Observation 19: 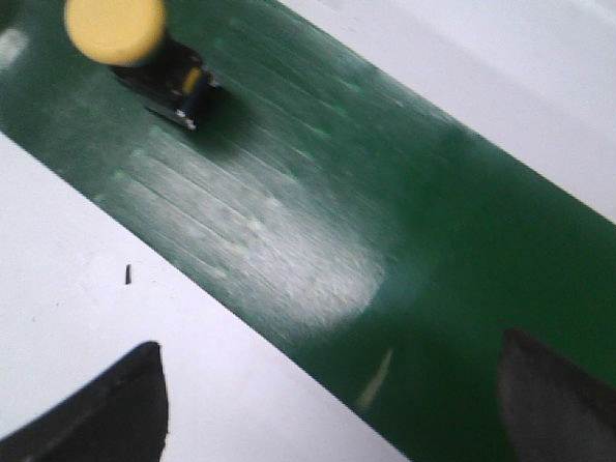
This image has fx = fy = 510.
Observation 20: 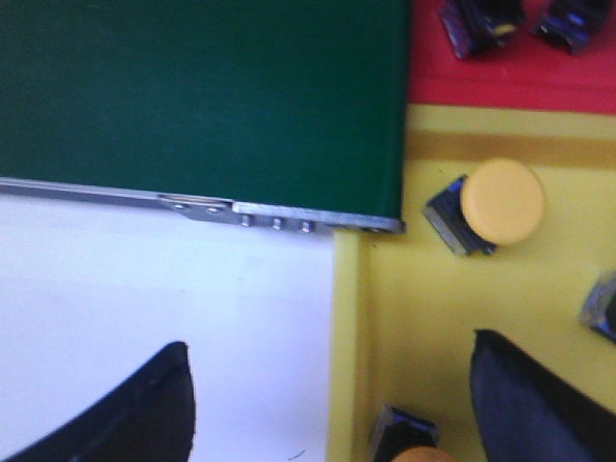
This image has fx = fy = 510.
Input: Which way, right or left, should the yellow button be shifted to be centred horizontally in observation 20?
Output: left
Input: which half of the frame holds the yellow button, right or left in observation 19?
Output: left
